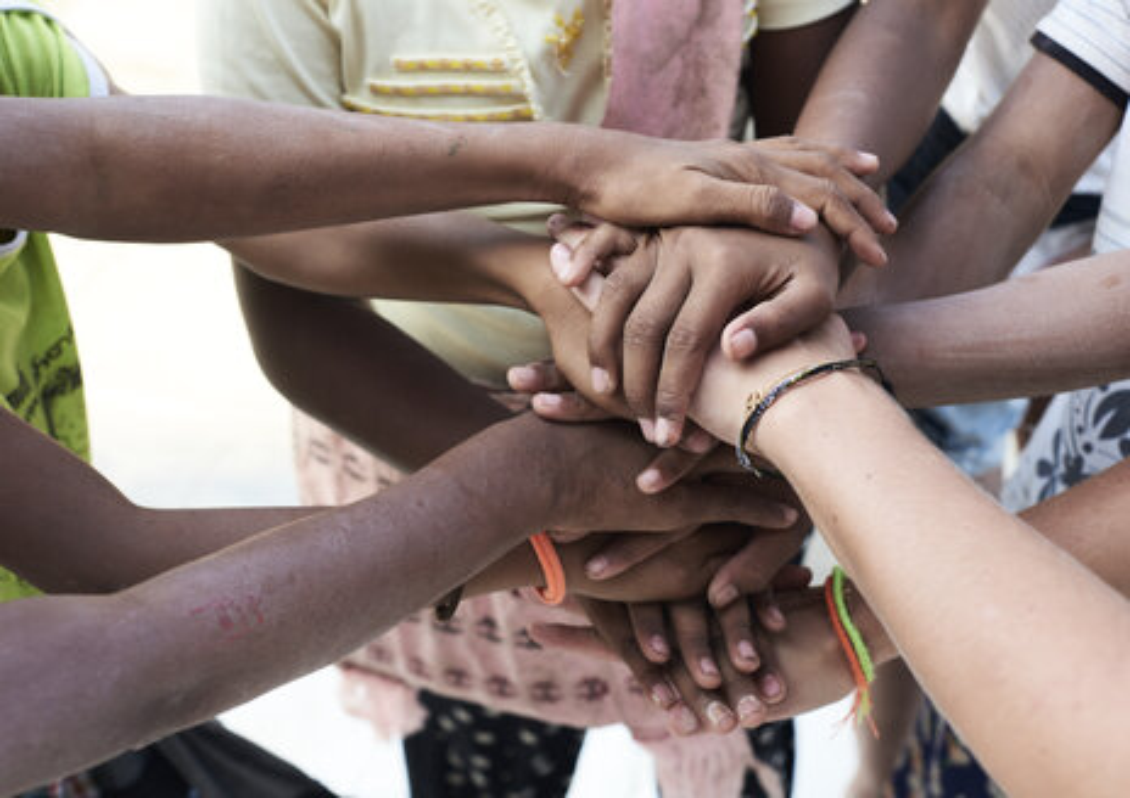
Operator: Tell me the distance from the viewpoint to the black beaded bracelet at column 782, row 388.
(1) 149.2 centimetres
(2) 36.8 centimetres
(3) 74.1 centimetres
Robot: 3
Operator: How distant is point column 795, row 660 from the black beaded bracelet at column 782, row 388?
(1) 31.2 centimetres
(2) 22.3 centimetres
(3) 15.9 centimetres
(4) 11.4 centimetres
Robot: 3
Operator: Depth estimate for point column 795, row 660, please.
(1) 136.0 centimetres
(2) 33.6 centimetres
(3) 53.5 centimetres
(4) 85.3 centimetres
Robot: 4
Operator: What's the distance to point column 624, row 448 from the camera position?
(1) 118.3 centimetres
(2) 169.4 centimetres
(3) 82.6 centimetres
(4) 57.7 centimetres
Robot: 3
Operator: How far into the scene is point column 595, row 341, counting from the camera?
(1) 37.6 centimetres
(2) 78.8 centimetres
Robot: 2
Operator: Less than 40 centimetres from the camera: is that where point column 602, row 409 is?
(1) No
(2) Yes
Robot: 1
